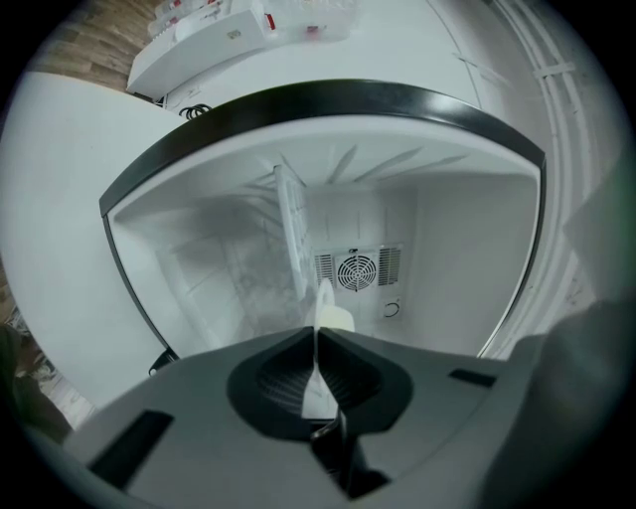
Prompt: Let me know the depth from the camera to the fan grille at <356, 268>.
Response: ~29.4 centimeters

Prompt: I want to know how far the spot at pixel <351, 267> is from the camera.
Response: ~29.5 centimeters

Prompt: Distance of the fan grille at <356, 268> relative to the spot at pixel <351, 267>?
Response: ~1.0 centimeters

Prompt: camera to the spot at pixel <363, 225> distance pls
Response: ~27.3 centimeters

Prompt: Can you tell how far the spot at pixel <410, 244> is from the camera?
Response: ~28.3 centimeters

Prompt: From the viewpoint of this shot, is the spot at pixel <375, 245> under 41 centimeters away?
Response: Yep

